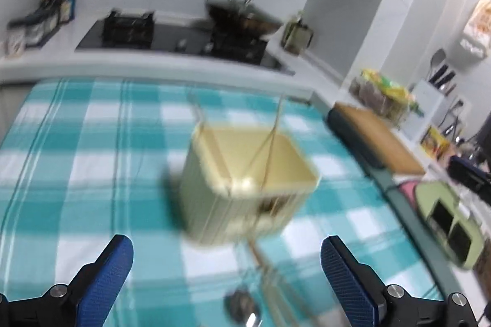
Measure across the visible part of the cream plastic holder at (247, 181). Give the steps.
Real span ≈ 16.7 cm
Edges: (249, 125), (249, 240)
Span in pixels = 240 − 125 = 115 px
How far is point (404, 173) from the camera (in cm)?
54.7
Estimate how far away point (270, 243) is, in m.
0.38
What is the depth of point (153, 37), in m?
0.77
